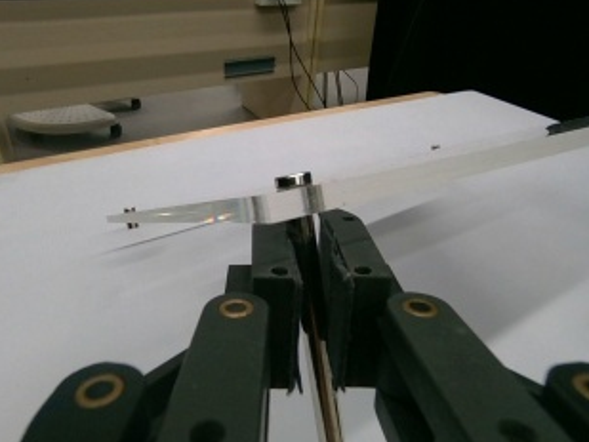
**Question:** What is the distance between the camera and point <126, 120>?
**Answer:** 1870 mm

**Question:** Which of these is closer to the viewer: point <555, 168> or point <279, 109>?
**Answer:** Point <555, 168>

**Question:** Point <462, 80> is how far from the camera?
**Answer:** 1082 mm

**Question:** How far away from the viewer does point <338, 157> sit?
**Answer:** 439 mm

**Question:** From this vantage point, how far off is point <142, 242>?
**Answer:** 300 mm

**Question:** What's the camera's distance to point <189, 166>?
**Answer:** 399 mm

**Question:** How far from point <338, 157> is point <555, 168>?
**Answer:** 228 mm

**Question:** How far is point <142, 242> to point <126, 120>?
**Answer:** 1774 mm

